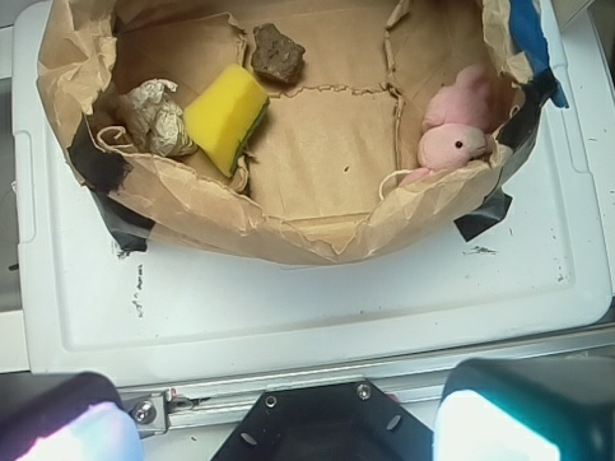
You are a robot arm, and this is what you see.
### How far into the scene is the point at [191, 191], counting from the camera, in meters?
0.163

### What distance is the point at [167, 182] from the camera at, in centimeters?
16.2

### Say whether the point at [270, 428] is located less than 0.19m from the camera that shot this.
No

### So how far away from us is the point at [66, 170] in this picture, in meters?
0.286

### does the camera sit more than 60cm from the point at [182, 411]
No

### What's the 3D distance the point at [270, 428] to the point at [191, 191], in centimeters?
16.6

